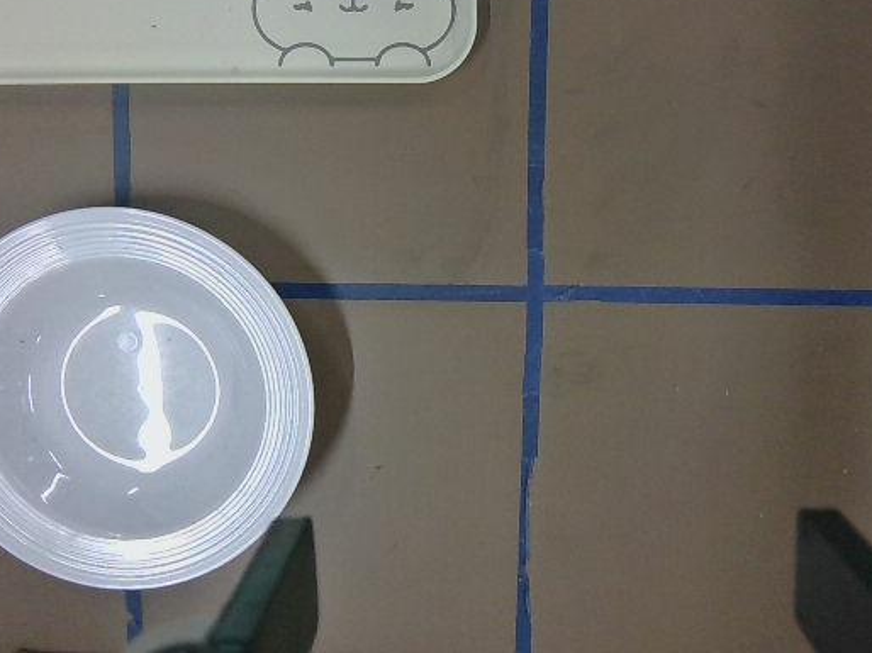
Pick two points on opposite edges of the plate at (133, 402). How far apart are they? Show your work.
Real size ≈ 22.6 cm
Edges: (129, 209), (129, 587)
Size in the image = 587 − 209 = 378 px
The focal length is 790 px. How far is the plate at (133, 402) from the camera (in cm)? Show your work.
Distance = focal length × real size ÷ size in the image = 790 × 22.6 ÷ 378 = 47.2 cm
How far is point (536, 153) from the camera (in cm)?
46.7
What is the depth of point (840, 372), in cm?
48.3
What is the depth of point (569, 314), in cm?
47.8
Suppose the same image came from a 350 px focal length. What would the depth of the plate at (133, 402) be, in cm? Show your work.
Distance = focal length × real size ÷ size in the image = 350 × 22.6 ÷ 378 = 20.9 cm
